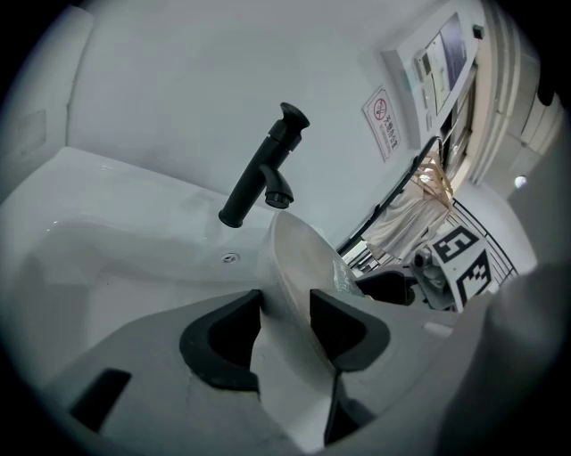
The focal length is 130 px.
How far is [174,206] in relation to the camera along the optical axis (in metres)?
0.167

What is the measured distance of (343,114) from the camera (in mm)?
258

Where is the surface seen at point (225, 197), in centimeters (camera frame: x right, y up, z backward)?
(-12.0, 5.6, -25.1)

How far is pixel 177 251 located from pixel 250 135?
23.3 centimetres

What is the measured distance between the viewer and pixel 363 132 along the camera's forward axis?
1.006 ft

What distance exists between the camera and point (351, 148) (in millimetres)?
332

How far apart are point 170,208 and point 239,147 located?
6.47 inches

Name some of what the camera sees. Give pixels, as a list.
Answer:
- pan (300, 255)

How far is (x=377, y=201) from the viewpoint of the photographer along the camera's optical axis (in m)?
0.555

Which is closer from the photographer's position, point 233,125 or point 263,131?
point 233,125

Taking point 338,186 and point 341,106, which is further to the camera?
point 338,186

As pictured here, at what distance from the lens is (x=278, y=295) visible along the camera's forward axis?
86mm

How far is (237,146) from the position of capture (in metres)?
0.228

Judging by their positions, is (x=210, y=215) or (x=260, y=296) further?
(x=210, y=215)

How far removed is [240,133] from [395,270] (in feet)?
1.170

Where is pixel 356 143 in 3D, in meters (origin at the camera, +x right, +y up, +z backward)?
(0.202, 0.236, -0.326)

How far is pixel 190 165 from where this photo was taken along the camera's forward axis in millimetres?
211

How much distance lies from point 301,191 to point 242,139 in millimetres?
200
